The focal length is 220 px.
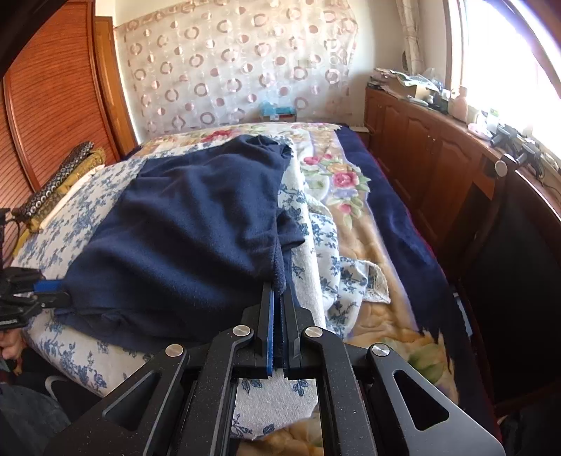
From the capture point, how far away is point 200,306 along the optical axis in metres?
0.12

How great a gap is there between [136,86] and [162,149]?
125.3cm

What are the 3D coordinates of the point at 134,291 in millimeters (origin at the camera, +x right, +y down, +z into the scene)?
(-110, 46, 138)

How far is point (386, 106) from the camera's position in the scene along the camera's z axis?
1.32 m

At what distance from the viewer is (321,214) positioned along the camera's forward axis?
1.930 feet

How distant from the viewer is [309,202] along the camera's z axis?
61.5 cm

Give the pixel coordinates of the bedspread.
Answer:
[70, 218]

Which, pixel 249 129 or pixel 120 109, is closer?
pixel 249 129

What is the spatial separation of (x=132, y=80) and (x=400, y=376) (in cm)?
255.4

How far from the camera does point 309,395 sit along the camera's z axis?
0.10 meters

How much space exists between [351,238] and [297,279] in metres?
0.41

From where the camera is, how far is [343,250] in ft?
1.68

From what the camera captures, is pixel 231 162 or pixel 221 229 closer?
pixel 221 229

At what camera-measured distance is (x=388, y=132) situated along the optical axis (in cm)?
139.7

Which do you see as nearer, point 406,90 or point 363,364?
point 363,364

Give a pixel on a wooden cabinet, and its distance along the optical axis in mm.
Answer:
[421, 158], 1040 mm

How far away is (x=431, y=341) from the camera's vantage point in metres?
0.30

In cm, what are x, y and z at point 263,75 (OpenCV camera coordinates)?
(-10.2, -140.7, 156.4)

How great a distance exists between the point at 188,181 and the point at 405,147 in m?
1.49
